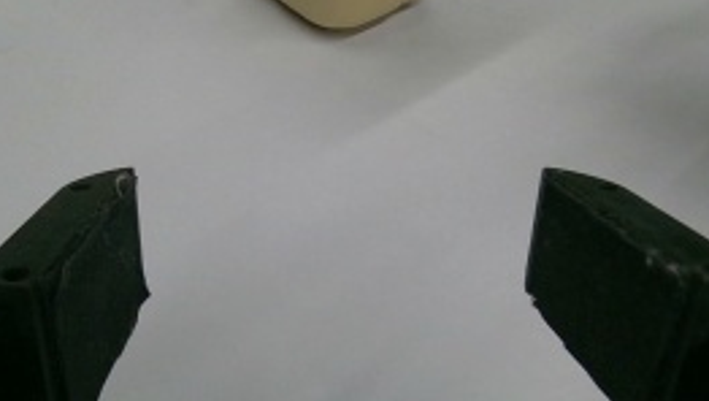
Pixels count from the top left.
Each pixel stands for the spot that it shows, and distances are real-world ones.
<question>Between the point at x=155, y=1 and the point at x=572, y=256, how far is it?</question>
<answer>Looks like 25.0 centimetres.</answer>
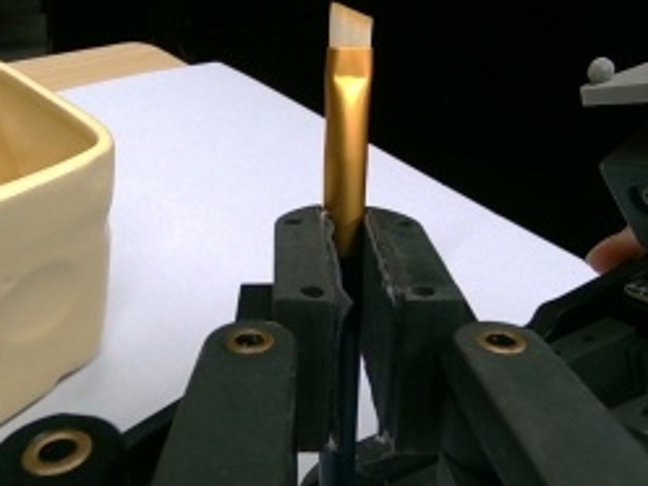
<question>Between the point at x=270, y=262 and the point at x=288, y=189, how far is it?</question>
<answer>Looks like 8.2 centimetres.</answer>
